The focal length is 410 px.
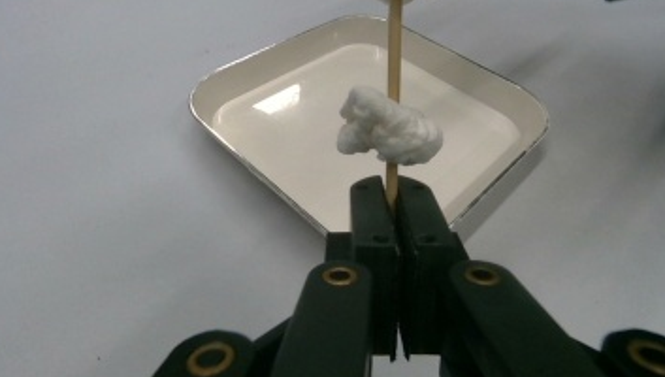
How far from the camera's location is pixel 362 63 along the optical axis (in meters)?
0.266

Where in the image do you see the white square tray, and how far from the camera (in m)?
(257, 81), 0.241 m

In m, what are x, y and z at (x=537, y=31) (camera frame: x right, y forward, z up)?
(0.160, 0.312, 0.123)

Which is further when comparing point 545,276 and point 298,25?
point 298,25

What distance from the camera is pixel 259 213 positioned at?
18.7cm

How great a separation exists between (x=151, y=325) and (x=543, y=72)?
0.906 feet

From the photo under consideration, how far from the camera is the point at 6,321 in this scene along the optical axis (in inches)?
5.95

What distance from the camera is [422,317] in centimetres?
7.2

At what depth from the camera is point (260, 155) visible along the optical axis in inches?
8.20

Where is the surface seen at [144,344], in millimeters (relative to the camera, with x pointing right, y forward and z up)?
(-67, 147, -56)

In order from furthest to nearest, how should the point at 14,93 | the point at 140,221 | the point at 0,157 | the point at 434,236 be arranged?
the point at 14,93
the point at 0,157
the point at 140,221
the point at 434,236

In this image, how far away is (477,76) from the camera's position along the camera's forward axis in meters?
0.241

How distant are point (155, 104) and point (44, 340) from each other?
133 millimetres

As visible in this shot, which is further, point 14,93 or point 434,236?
point 14,93

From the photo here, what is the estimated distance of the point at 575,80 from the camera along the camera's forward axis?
0.883 feet

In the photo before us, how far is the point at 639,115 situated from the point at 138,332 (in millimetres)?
295

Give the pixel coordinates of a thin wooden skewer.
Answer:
[394, 53]

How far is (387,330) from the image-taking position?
0.075 meters

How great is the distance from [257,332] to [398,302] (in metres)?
0.089
